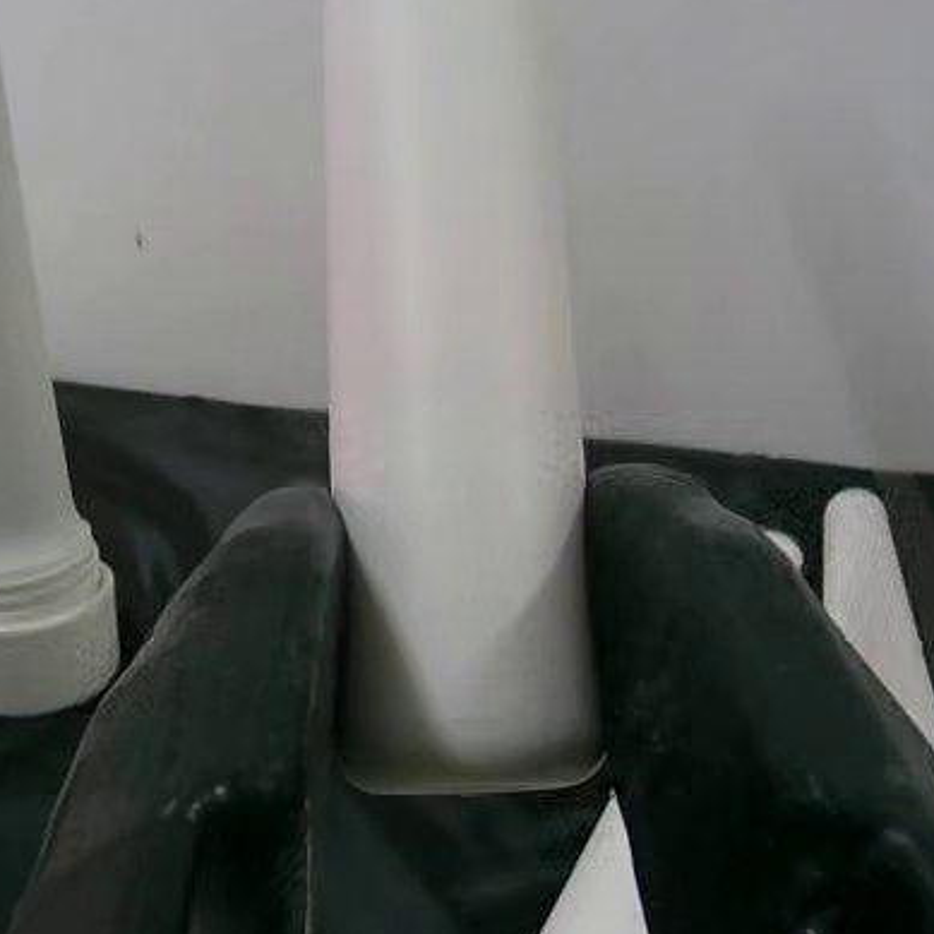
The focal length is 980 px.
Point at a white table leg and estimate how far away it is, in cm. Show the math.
Pixel: (452, 303)
Edge pixels: (329, 335), (571, 322)
Size in the image = sqrt((571 - 329)**2 + (335 - 322)**2) = 242 px
Actual size ~ 2.4 cm
Distance = focal length * actual size / size in the image = 980 * 2.4 / 242 = 9.7 cm
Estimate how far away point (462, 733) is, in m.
0.080
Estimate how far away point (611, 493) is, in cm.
8.7
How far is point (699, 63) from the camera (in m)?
0.455
